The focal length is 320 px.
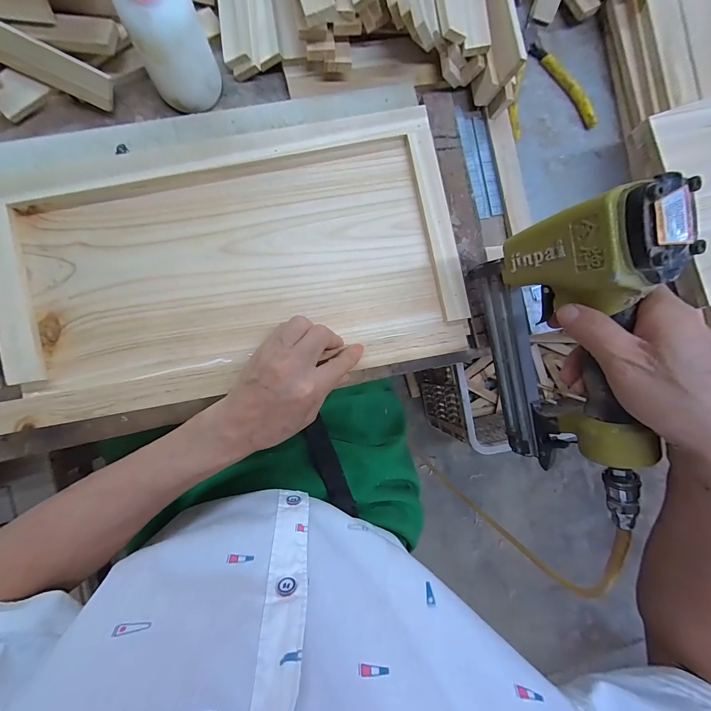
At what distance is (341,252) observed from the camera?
1.080ft

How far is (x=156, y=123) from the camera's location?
308mm

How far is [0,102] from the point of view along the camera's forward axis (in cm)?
28.3

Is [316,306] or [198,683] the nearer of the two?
[198,683]

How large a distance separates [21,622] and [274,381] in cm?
21.6

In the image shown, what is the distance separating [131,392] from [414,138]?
374 mm

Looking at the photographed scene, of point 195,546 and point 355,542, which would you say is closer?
point 195,546

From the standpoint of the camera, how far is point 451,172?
346 mm

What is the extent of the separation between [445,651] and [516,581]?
1117mm

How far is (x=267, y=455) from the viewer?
373 mm

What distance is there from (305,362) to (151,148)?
0.850 ft

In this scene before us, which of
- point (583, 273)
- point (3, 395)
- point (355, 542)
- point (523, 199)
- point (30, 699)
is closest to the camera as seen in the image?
point (30, 699)

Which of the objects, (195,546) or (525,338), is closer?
(195,546)

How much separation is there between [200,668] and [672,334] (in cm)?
31.2

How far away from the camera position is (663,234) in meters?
0.178

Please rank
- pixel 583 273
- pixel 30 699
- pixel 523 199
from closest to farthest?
1. pixel 30 699
2. pixel 583 273
3. pixel 523 199

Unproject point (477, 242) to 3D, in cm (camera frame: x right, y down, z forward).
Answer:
(13.2, -12.3, 34.7)

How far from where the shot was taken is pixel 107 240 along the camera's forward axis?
301 millimetres

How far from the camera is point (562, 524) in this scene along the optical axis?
1.077 metres

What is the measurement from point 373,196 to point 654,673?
45.1 cm

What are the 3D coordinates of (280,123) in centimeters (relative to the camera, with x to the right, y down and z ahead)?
(-7.5, -23.3, 32.1)

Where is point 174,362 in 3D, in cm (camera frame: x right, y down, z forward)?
(-17.2, 0.7, 30.4)

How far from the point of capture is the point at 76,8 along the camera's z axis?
0.898 feet
